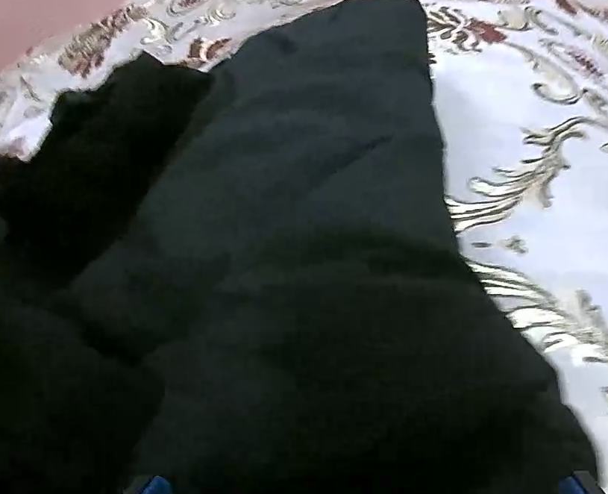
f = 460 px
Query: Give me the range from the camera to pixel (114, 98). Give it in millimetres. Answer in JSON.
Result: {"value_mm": 287}
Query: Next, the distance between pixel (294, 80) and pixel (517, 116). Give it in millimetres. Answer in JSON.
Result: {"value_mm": 129}
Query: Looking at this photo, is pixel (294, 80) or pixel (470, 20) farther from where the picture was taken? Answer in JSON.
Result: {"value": "pixel (470, 20)"}
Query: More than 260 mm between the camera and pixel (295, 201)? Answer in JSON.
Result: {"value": false}
